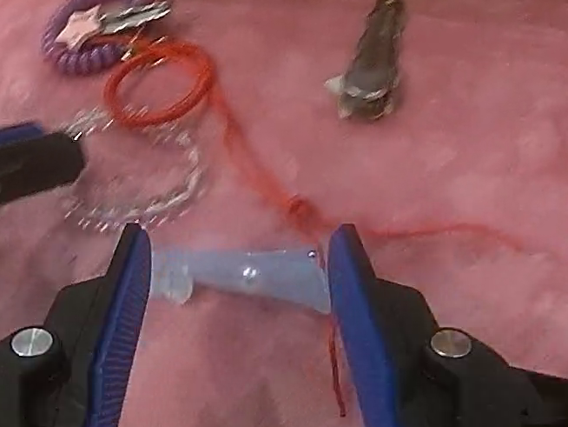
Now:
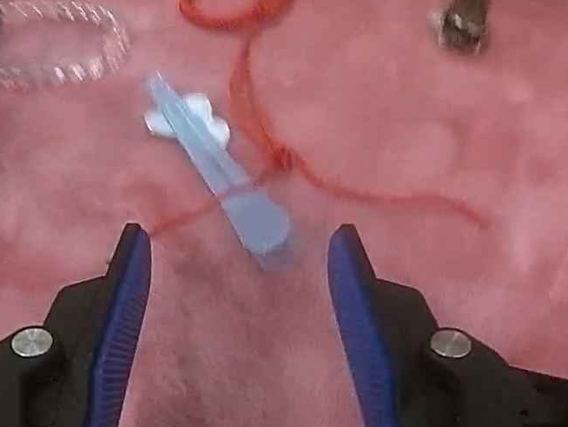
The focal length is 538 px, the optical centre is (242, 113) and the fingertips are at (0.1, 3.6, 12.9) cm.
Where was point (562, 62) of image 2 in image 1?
[493, 97]
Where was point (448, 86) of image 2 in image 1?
[354, 171]
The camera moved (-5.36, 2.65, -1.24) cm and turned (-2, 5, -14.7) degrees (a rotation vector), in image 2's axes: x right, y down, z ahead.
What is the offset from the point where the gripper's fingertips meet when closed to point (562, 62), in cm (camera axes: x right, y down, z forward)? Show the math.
In image 1: (493, 97)
Lens distortion: too large to triangulate
Estimated depth ~ 17.1 cm
Right of the camera ~ 11.7 cm
Down from the camera ~ -1.9 cm
Offset = (right, down, depth) - fingertips = (11.7, -1.9, 17.1) - (0.1, 3.6, 12.9) = (11.6, -5.5, 4.2) cm
Would the fingertips close on that exact spot? no
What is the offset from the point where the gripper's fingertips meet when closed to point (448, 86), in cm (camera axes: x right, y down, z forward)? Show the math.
In image 1: (354, 171)
Lens distortion: small
Corrected for the turn = (354, 171) rotated by (2, -5, 14.7) degrees = (290, 172)
Parallax in x = 290 - 448 = -158 px
Pixels from centre = 290 - 242 = 48 px
Depth = (focal length * move right - pixels from centre * move ahead) / parallax = (538 * (-5.36) - 48 * (-1.24)) / (-158) = (-2883.68 - (-59.52)) / (-158) = -2824.16 / (-158) = 17.9 cm
Right of the camera ~ 7.2 cm
Down from the camera ~ -1.0 cm
Offset = (right, down, depth) - fingertips = (7.2, -1.0, 17.9) - (0.1, 3.6, 12.9) = (7.1, -4.6, 5.0) cm
Would the fingertips close on that exact spot? no
